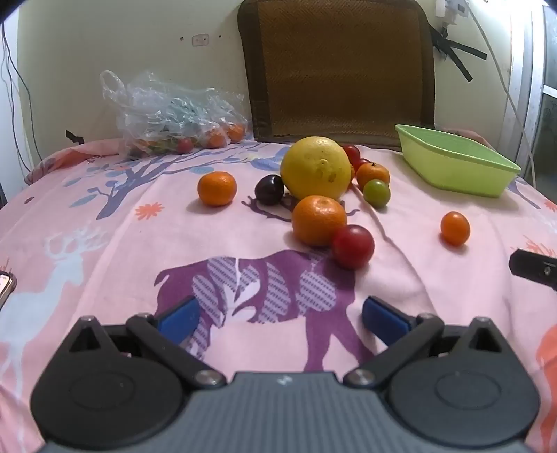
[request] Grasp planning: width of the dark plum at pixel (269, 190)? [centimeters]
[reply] 2.8 centimeters.
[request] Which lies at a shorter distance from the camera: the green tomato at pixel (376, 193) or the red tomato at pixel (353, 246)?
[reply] The red tomato.
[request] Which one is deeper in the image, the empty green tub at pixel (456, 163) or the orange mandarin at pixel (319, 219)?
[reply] The empty green tub.
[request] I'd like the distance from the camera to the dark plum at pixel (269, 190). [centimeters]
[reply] 23.5 centimeters.
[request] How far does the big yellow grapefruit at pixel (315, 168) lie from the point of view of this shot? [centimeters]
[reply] 21.2 centimeters.
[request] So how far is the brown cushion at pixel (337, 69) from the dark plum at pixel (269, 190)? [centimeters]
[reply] 34.0 centimeters.
